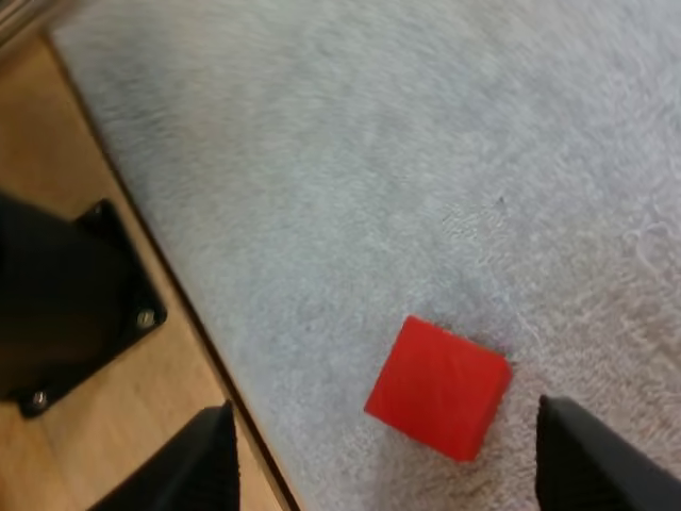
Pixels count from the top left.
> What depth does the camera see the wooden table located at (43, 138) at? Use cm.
36.2 cm
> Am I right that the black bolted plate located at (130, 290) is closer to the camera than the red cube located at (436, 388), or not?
no
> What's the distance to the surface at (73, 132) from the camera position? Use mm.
356 mm
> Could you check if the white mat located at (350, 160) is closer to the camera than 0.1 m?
no
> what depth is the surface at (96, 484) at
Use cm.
30.2 cm
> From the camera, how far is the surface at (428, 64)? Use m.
0.300 m
